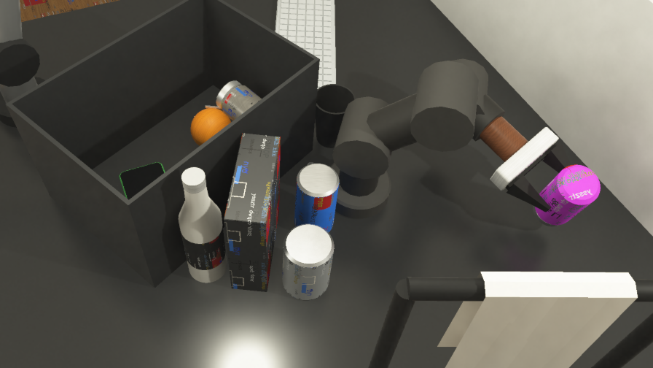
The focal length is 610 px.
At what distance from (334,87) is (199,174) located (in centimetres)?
39.3

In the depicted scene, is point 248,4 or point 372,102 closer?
point 372,102

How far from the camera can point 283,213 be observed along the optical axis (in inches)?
41.02

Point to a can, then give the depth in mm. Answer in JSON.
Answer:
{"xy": [316, 196], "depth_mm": 921}

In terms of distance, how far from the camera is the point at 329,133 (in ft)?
3.610

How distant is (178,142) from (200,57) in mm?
164

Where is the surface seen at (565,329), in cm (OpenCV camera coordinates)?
(21.3, 12.9, 54.1)

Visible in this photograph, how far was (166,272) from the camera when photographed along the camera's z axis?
0.943 m

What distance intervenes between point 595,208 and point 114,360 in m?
0.844

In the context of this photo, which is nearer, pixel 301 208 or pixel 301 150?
pixel 301 208

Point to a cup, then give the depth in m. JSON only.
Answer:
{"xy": [334, 104], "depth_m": 1.126}

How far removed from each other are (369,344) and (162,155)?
0.498 metres

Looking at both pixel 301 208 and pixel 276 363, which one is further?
pixel 301 208

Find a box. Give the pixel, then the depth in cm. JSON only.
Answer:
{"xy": [253, 212], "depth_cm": 80.7}

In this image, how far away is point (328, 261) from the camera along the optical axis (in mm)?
873

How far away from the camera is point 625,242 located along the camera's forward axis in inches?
41.62

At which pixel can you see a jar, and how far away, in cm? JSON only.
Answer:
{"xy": [568, 195], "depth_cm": 89.9}

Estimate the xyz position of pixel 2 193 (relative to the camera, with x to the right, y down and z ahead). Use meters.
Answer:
(-0.546, 0.015, 1.026)

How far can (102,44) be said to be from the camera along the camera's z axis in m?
1.267

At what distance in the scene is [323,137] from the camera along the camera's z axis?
1.118 meters

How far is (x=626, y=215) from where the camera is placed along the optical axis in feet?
3.584
